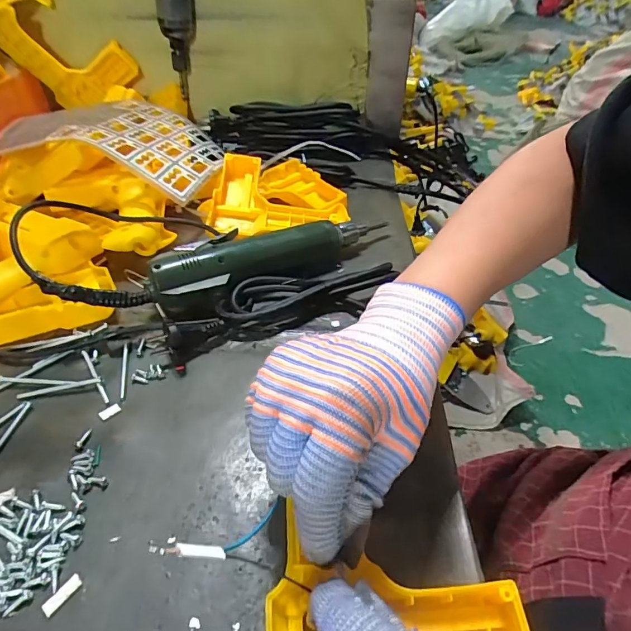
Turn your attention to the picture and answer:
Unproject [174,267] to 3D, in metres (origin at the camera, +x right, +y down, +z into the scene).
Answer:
(-0.122, -0.042, 0.376)

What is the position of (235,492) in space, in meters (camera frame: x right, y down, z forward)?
(-0.050, 0.111, 0.273)

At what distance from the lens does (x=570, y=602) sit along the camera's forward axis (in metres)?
0.26

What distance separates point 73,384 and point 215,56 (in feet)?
1.70

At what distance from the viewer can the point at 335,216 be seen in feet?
1.61

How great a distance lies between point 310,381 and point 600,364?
1.44 meters

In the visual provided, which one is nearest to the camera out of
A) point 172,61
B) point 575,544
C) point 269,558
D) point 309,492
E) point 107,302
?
point 309,492

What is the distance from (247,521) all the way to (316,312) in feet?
0.62

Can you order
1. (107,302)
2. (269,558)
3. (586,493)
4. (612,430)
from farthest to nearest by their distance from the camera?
(612,430), (107,302), (586,493), (269,558)

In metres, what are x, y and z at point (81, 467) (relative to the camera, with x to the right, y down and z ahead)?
(-0.152, 0.099, 0.283)

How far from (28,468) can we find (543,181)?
1.266ft

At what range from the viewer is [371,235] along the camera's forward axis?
0.48 m

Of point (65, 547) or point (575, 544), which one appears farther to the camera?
point (575, 544)

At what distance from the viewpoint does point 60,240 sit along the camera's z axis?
1.308ft

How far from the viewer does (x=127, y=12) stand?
1.851ft

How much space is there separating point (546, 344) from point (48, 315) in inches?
55.02

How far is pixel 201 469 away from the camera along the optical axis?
0.940ft

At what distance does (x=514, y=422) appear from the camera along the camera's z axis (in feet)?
3.89

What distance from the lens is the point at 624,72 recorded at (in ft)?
7.03

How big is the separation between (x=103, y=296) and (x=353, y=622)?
0.991 ft

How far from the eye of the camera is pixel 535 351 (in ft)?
4.46

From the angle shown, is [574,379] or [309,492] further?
[574,379]

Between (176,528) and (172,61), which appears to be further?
(172,61)
